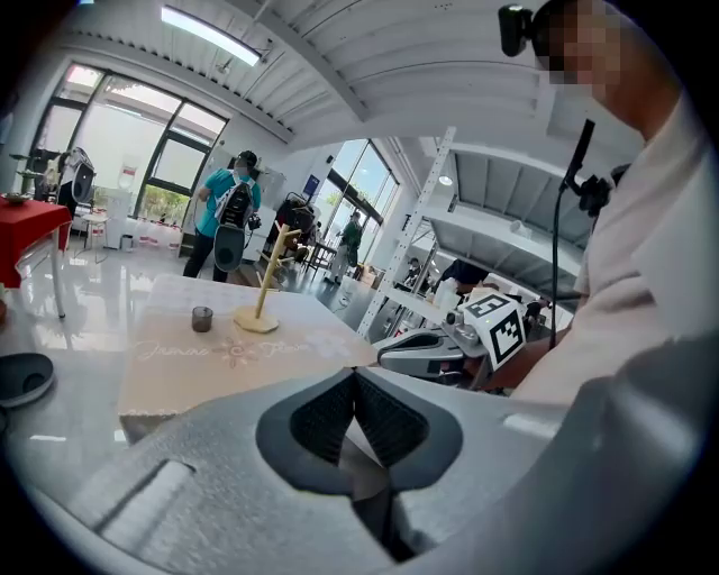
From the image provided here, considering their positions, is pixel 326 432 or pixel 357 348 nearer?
pixel 326 432

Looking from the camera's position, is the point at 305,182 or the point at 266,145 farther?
the point at 305,182

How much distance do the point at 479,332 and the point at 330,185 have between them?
484.4cm

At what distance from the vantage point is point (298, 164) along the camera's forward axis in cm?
310.4

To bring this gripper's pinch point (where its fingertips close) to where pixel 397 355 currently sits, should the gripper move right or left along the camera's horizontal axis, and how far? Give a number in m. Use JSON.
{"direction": "right", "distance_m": 0.042}

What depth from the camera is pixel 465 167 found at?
31.50 inches

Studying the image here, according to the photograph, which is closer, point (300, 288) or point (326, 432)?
point (326, 432)

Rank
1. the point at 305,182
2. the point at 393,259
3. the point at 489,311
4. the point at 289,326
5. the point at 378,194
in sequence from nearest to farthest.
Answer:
the point at 489,311 < the point at 289,326 < the point at 393,259 < the point at 305,182 < the point at 378,194

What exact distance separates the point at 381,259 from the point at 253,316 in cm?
536.8

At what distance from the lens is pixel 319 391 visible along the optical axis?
0.242ft

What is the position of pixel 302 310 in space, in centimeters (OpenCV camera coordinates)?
(-26.6, 12.3, 79.5)

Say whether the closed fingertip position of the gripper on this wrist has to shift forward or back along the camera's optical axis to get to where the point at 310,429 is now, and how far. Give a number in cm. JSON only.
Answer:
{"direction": "back", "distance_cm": 4.6}

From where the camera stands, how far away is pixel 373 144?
4281mm

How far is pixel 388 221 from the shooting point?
5560 millimetres

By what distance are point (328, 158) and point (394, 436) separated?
477.1cm

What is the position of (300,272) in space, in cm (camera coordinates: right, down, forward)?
(-132.9, -29.7, 382.8)

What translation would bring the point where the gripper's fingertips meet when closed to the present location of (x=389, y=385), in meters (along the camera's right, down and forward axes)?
(0.008, -0.001, -0.031)

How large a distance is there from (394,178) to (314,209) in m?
3.560

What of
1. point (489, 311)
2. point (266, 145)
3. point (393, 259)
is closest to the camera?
point (489, 311)

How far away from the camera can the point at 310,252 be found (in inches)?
158.25

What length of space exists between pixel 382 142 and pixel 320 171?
7.205 ft

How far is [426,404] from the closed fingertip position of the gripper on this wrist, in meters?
0.053

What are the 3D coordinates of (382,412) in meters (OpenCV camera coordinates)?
(0.013, 0.067, 0.077)

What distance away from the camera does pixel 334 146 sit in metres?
3.506

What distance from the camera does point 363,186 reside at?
15.690 ft

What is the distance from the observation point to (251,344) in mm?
421

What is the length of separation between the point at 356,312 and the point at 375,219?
12.308 feet
